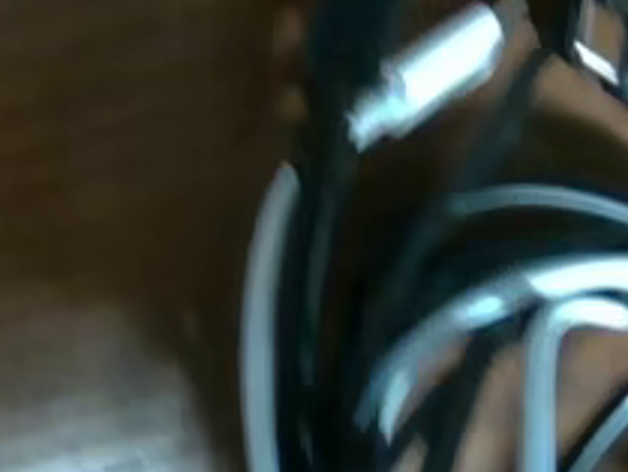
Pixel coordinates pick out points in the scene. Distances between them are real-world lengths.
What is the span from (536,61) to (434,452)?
0.179ft

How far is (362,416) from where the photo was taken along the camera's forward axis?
12.1 cm

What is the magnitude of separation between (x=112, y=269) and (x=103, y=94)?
21mm

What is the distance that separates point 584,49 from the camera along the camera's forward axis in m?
0.131

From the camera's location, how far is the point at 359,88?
0.394 ft

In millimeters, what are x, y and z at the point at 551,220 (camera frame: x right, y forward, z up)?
(33, 137, 2)

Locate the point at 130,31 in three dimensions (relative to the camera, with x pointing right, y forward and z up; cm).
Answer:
(-2.2, 12.1, 2.4)

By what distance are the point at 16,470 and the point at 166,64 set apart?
0.055 metres

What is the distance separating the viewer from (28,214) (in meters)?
0.119

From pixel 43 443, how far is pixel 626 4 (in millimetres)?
95

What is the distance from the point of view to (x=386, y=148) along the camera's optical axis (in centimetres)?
13.3

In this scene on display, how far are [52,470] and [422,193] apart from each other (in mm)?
62

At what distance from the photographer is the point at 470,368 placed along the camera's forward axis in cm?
12.7

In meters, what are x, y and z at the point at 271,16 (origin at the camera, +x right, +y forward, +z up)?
(-0.005, 0.126, 0.027)

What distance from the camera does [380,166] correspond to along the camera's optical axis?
0.133 m

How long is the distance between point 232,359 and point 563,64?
0.200 ft

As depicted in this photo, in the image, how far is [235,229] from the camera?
0.128 metres

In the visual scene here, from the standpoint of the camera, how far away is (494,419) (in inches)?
5.62
